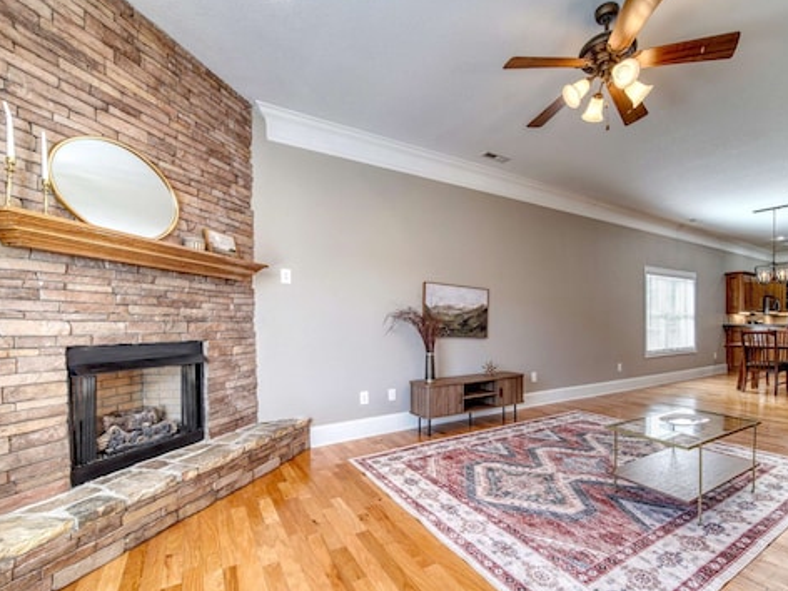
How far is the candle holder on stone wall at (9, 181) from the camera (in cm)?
169.4
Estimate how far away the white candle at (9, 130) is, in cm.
171.0
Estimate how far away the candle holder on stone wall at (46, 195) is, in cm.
185.9
